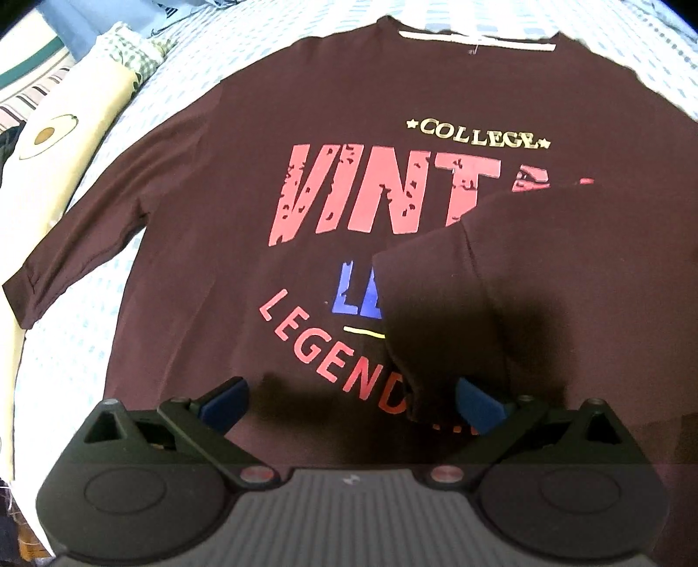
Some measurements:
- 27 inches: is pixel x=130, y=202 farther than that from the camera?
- nope
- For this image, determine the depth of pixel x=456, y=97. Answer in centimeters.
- 22.7 centimeters
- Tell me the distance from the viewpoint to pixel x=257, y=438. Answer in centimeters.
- 17.4 centimeters
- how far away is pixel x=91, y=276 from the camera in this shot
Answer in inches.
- 12.0 inches
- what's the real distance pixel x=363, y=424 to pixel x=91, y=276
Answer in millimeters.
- 369 millimeters
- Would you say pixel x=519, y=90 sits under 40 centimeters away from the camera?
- yep
